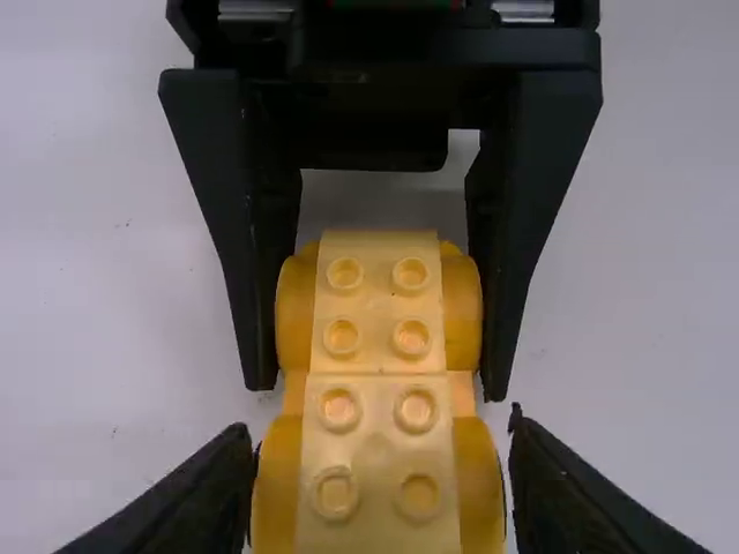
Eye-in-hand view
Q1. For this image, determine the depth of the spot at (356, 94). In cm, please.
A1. 11.5 centimetres

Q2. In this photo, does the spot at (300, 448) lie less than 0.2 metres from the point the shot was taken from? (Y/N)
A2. Y

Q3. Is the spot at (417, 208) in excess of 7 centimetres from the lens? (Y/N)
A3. Y

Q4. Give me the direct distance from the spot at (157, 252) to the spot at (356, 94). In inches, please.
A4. 3.8 inches

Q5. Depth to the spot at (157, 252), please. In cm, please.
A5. 16.4 centimetres

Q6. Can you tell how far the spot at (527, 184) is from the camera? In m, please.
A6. 0.103 metres

